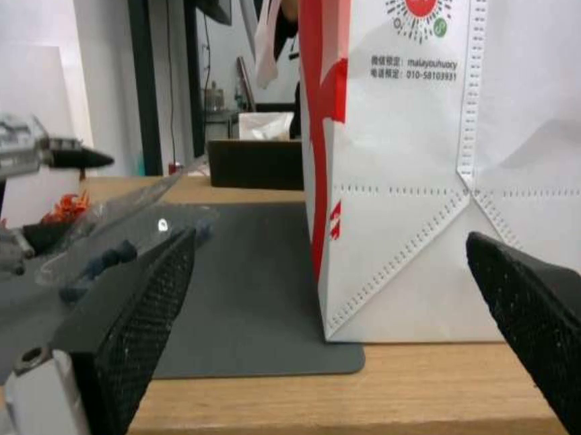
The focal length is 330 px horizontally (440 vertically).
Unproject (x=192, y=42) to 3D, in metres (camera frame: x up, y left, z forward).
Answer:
(0.540, 0.405, 1.363)

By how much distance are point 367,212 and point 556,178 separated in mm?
119

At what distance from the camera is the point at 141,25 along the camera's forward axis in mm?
900

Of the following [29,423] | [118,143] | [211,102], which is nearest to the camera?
[29,423]

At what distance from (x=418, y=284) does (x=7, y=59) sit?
0.973 metres

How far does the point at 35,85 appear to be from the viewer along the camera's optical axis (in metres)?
0.769

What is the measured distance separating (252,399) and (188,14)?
139.2 centimetres

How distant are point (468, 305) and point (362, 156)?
108mm

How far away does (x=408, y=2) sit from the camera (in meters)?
0.186

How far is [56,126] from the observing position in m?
0.780

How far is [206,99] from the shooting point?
1.814 meters

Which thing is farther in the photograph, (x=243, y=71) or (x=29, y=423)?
(x=243, y=71)

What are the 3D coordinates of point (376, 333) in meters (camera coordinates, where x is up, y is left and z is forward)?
(-0.062, -0.061, 0.227)

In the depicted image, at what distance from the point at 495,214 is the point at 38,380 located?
0.231 m

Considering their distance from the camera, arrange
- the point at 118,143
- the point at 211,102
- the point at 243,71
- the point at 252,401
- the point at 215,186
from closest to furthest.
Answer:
the point at 252,401 → the point at 215,186 → the point at 118,143 → the point at 211,102 → the point at 243,71

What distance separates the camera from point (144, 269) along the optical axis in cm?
9.1

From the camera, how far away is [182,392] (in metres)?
0.199

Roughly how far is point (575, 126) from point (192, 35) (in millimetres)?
1394

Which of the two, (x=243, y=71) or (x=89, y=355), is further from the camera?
(x=243, y=71)

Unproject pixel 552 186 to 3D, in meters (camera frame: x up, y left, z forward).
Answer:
(0.015, -0.166, 0.199)

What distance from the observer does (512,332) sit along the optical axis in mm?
95

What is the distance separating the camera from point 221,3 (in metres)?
1.367

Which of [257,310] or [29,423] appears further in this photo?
[257,310]
